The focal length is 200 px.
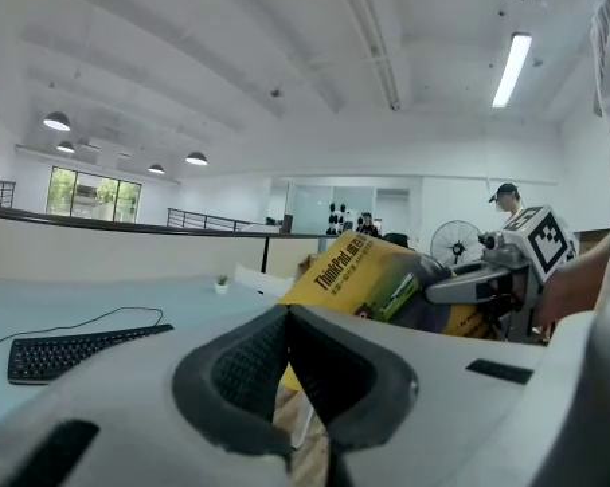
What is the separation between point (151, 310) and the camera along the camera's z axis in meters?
0.610

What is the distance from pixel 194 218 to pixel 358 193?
4820mm

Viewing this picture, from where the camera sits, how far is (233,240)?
1.305 m

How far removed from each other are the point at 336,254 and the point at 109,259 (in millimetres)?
969

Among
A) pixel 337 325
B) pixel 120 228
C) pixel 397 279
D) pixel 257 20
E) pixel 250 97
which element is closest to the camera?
pixel 337 325

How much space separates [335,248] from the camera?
270 mm

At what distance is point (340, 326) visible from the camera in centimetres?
8.9

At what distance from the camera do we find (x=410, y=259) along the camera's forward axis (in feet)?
0.825

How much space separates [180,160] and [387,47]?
676.3 cm

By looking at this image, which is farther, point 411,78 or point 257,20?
point 411,78

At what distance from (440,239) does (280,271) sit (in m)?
2.376

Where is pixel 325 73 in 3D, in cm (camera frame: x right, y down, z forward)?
(41.2, -274.7, 256.8)

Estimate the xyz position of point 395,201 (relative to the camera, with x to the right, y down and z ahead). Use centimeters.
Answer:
(241.2, -103.5, 506.7)

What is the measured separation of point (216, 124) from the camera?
4.427 meters

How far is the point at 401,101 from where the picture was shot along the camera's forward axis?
2792 millimetres

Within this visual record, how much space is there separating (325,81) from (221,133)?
11.669ft

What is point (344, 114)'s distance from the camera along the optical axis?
358.6cm

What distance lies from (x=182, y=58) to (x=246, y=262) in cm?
372.2

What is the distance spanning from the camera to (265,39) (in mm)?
1807

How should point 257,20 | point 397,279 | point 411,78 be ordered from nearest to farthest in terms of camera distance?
point 397,279 < point 257,20 < point 411,78

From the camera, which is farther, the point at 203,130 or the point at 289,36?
the point at 203,130

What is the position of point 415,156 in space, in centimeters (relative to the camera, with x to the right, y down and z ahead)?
(192.9, -141.3, 303.1)

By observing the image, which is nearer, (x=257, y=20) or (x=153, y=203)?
(x=257, y=20)
